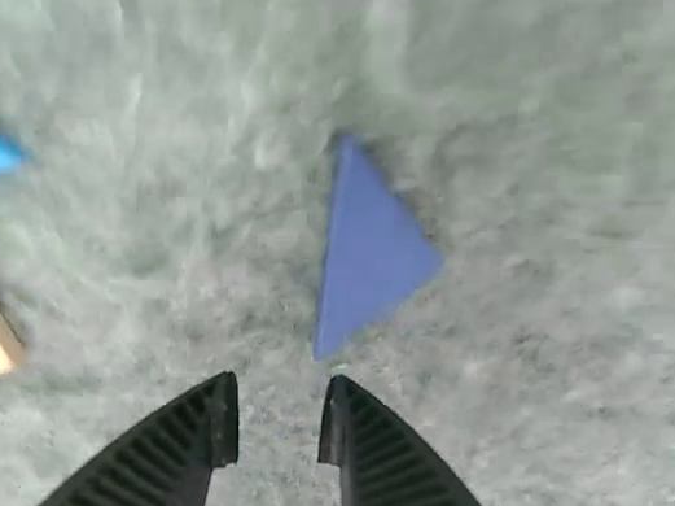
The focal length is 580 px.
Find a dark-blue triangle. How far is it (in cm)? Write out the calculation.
Position in the image: (372, 249)
Edge pixels: (327, 246), (440, 260)
Span in pixels = sqrt((440 - 327)**2 + (260 - 246)**2) = 114 px
Real span ~ 3.4 cm
Distance = focal length * real span / span in pixels = 580 * 3.4 / 114 = 17.3 cm
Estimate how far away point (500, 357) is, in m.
0.187
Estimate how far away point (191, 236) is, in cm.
17.4
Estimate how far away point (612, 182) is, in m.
0.165
